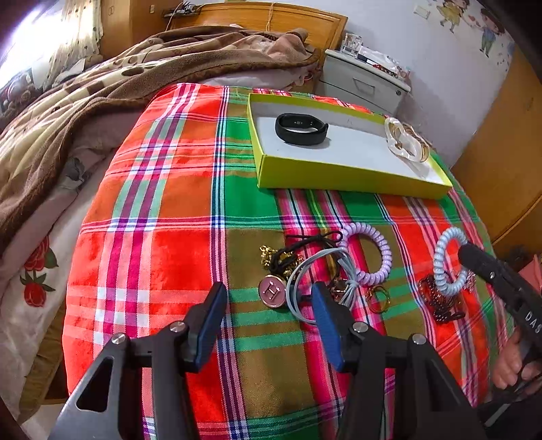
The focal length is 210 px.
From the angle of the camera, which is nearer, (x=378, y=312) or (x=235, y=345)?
(x=235, y=345)

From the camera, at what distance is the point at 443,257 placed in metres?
0.110

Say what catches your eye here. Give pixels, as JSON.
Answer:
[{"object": "black cord", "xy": [312, 239]}, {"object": "gold chain", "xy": [268, 257]}, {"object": "lilac coil hair tie", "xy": [369, 257]}]

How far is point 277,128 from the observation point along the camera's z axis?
0.715ft

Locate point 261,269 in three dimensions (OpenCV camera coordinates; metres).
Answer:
(-0.005, 0.024, 0.137)

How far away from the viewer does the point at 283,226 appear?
0.158 metres

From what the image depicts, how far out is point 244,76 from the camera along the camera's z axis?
0.447 meters

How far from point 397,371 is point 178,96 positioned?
39.4 cm

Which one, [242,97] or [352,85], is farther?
[352,85]

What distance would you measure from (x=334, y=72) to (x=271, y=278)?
0.968 m

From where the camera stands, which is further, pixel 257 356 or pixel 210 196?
pixel 210 196

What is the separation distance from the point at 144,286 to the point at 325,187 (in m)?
0.168

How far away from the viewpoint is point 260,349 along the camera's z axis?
11.0 centimetres

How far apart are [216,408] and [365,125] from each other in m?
0.385

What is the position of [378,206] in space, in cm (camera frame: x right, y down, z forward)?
(11.3, -2.7, 19.2)

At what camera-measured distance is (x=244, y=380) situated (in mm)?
97

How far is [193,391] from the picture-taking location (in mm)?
87

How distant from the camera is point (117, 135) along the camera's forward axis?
0.296 meters
